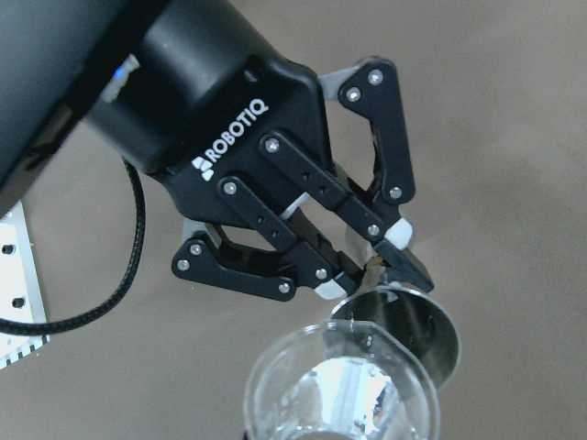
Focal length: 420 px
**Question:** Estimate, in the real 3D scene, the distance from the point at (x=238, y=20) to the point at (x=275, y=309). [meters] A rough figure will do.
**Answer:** 0.23

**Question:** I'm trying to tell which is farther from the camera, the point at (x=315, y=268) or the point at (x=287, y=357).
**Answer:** point at (x=315, y=268)

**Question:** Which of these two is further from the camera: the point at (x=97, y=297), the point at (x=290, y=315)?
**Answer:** point at (x=97, y=297)

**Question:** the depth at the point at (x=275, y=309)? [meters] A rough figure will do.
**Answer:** 0.33

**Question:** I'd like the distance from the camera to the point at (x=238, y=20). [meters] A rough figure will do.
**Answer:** 0.15

